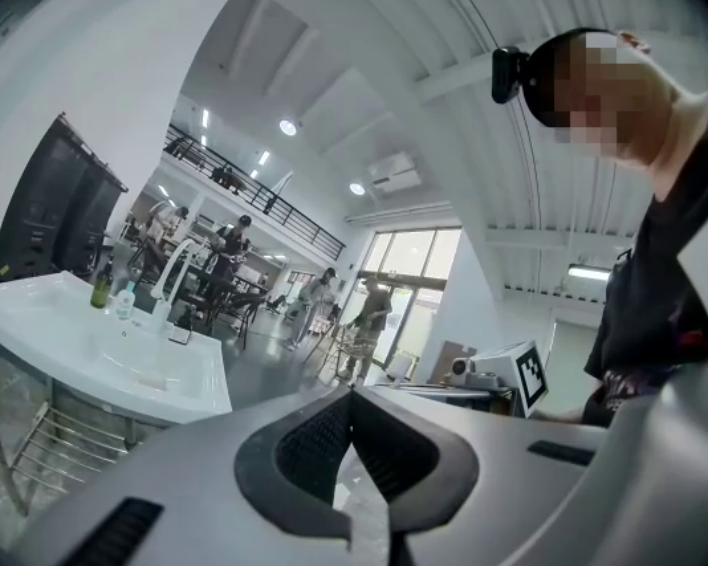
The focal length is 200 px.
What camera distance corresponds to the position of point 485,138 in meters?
1.253

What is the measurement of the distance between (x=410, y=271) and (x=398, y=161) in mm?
2691

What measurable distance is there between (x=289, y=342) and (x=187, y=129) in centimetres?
609.6

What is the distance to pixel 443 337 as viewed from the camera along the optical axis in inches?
140.17

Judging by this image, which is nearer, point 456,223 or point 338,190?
point 456,223

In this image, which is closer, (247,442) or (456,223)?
(247,442)

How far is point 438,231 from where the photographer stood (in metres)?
4.923

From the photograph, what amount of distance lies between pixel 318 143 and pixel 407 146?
7.755ft

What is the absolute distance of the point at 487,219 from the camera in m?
2.069

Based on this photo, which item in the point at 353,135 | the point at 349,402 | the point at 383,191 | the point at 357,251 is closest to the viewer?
the point at 349,402

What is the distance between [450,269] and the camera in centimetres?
408.0

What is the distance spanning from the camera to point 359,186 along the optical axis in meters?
5.441

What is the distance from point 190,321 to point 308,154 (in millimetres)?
5675

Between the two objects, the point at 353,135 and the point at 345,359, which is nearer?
the point at 345,359

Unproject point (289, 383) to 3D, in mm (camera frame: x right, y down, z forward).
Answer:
(-707, 1121, 2019)

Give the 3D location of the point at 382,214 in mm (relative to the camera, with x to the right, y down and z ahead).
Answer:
(838, -2018, 5665)

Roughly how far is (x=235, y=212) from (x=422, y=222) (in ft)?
16.223

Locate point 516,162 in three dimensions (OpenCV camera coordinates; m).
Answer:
(1.367, -1.012, 1.271)

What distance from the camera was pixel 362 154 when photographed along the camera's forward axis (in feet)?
14.648

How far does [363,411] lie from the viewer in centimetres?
8.9

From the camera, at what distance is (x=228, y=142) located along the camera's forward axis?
4.160 meters

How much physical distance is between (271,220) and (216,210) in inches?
57.33

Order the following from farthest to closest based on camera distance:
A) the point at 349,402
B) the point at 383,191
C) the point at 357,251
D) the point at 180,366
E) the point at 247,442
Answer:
the point at 357,251, the point at 383,191, the point at 180,366, the point at 349,402, the point at 247,442
